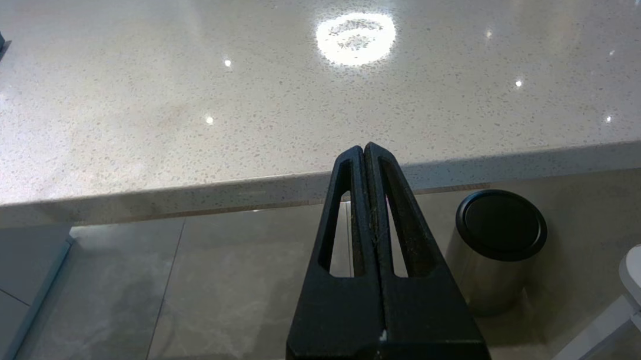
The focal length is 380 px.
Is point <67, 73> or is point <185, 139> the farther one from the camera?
point <67, 73>

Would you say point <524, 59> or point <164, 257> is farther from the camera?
point <164, 257>

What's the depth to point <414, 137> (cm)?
35.6

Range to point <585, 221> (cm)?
75.3

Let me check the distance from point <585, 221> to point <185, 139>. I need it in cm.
78.6

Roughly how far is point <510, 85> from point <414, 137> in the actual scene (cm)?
12.8

